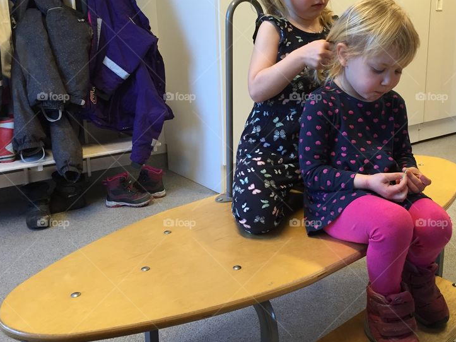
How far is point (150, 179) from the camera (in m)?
2.44
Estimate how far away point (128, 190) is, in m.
2.33
